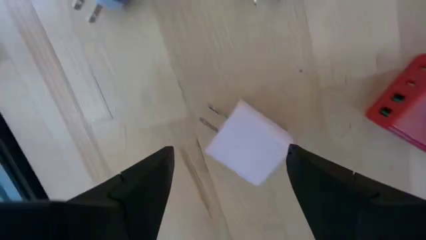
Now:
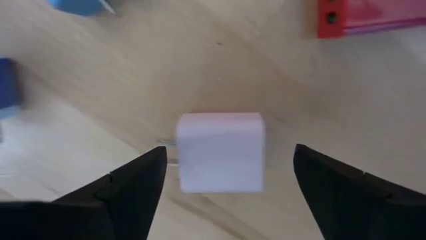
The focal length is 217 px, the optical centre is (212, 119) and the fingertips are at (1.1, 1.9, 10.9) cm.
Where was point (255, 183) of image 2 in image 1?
[260, 178]
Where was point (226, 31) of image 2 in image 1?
[312, 67]
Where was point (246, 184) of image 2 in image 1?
[253, 175]
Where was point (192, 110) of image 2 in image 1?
[249, 101]
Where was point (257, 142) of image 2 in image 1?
[278, 152]
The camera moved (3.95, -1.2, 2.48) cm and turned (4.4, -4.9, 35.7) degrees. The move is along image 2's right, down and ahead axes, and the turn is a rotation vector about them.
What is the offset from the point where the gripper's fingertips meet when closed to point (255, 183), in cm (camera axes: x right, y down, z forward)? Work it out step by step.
Match in image 1: (260, 178)
Lens distortion: small
Without the rotation = (260, 178) rotated by (-4.4, 4.9, -35.7) degrees = (312, 150)
Parallax in x = 312 − 255 = 57 px
Pixels from centre = 312 − 212 = 100 px
Depth = (focal length × move right − pixels from centre × move ahead) / parallax = (217 × 3.95 − 100 × 2.48) / 57 = (857.15 − 248) / 57 = 609.15 / 57 = 10.7 cm
Right of the camera = (x − centre x) × depth / focal length = (255 − 212) × 10.7 / 217 = 2.1 cm
Down from the camera = (y − centre y) × depth / focal length = (183 − 119) × 10.7 / 217 = 3.2 cm
Offset = (right, down, depth) − fingertips = (2.1, 3.2, 10.7) − (1.1, 1.9, 10.9) = (1.0, 1.3, -0.2) cm
Between the fingers? maybe
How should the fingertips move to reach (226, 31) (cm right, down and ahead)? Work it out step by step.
Match in image 1: (312, 67)
Lens distortion: small
Without the rotation = (312, 67) rotated by (-4.4, 4.9, -35.7) degrees = (286, 28)
Parallax in x = 286 − 226 = 60 px
Pixels from centre = 286 − 212 = 74 px
Depth = (focal length × move right − pixels from centre × move ahead) / parallax = (217 × 3.95 − 74 × 2.48) / 60 = (857.15 − 183.52) / 60 = 673.63 / 60 = 11.2 cm
Right of the camera = (x − centre x) × depth / focal length = (226 − 212) × 11.2 / 217 = 0.7 cm
Down from the camera = (y − centre y) × depth / focal length = (31 − 119) × 11.2 / 217 = -4.5 cm
Offset = (right, down, depth) − fingertips = (0.7, -4.5, 11.2) − (1.1, 1.9, 10.9) = (-0.4, -6.4, 0.3) cm
Between the fingers? no
